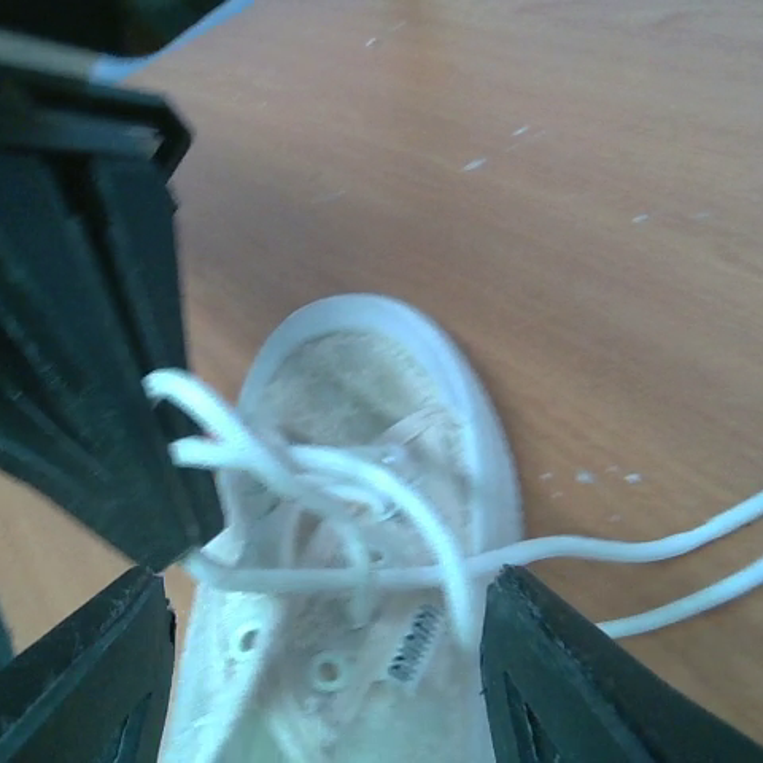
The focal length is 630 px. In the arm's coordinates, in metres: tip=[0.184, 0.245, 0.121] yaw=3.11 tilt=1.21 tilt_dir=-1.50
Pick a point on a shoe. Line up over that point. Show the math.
Shoe: at (379, 668)
Spot straight below the gripper: (395, 712)
Gap right in the picture ~ -0.002 m
Gap up in the picture ~ 0.009 m
Picture right, in the arm's axes = (cos(yaw), sin(yaw)) = (cos(3.11), sin(3.11)) = (-1.000, 0.032)
Picture up, in the arm's axes = (-sin(yaw), cos(yaw)) = (-0.032, -1.000)
Move = gap right * picture right + gap up * picture up = -0.002 * (-1.000, 0.032) + 0.009 * (-0.032, -1.000) = (0.002, -0.009) m
Target = tip + move = (0.184, 0.245) + (0.002, -0.009) = (0.186, 0.236) m
Length of the move = sqrt(0.002**2 + (-0.009)**2) = 0.009 m
Lined up before the move (within 0.02 m)? 0.009 < 0.02, so yes
